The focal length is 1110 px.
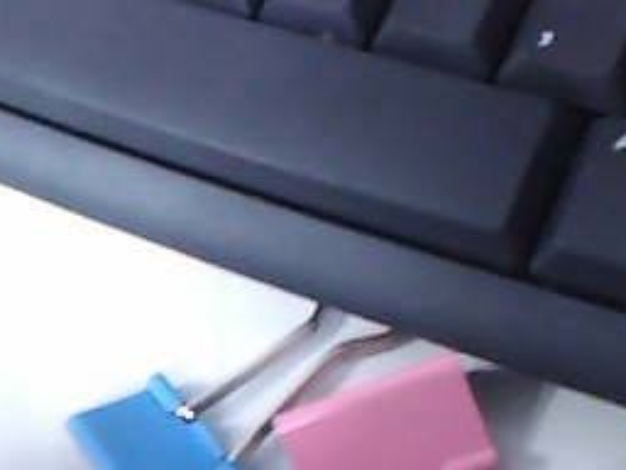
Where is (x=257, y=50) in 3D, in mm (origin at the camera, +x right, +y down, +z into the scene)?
(-8, -26, 159)

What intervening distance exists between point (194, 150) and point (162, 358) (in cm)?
3.1

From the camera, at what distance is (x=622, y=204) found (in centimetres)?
13.3

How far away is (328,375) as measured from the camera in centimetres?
15.5

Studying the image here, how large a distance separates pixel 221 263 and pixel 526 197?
46mm

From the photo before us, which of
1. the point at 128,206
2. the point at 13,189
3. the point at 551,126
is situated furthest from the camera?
the point at 13,189

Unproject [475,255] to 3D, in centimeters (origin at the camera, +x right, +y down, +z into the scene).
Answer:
(2.1, 0.3, 14.0)

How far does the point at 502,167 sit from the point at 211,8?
0.053 m

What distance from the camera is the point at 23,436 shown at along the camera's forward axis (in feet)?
0.539

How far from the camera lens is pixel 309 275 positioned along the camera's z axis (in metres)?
0.150

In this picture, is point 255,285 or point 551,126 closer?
point 551,126

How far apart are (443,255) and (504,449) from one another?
0.087 ft

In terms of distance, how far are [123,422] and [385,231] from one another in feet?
0.146

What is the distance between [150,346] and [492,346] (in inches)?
2.13

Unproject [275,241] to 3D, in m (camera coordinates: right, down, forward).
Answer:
(-0.005, 0.001, 0.152)

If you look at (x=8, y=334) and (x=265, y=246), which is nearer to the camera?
(x=265, y=246)

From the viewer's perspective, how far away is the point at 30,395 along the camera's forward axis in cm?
16.8

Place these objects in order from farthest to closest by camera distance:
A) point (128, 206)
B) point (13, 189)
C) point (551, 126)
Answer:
point (13, 189)
point (128, 206)
point (551, 126)

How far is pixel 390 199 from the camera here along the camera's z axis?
14.4 cm

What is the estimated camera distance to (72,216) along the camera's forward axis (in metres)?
0.182

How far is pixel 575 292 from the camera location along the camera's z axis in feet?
0.444

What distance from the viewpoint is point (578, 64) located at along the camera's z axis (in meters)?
0.142
